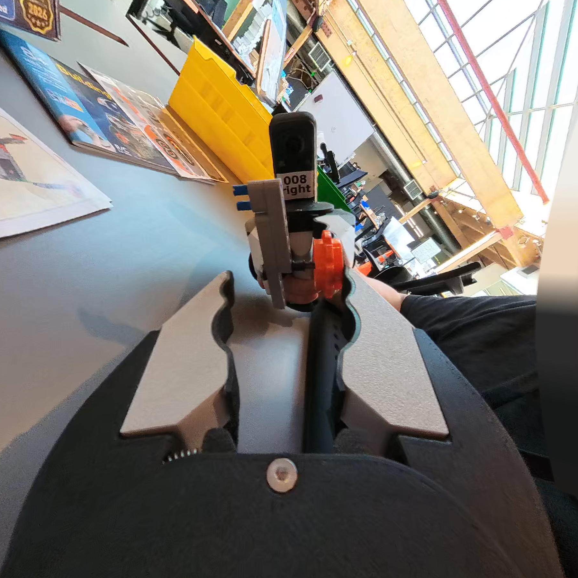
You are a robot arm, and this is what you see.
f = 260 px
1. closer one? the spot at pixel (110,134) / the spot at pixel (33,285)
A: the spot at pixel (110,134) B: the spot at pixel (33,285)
B
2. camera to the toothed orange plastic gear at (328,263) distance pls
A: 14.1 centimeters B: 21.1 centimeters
A
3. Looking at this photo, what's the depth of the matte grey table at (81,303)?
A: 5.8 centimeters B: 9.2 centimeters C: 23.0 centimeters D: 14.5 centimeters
D
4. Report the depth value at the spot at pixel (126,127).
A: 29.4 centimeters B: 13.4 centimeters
A
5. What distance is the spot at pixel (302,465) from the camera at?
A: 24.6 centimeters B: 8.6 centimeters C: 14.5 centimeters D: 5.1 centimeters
D
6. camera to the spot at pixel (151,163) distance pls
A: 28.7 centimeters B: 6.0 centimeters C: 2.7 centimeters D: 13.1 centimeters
A
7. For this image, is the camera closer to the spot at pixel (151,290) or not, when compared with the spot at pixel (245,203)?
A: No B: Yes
A
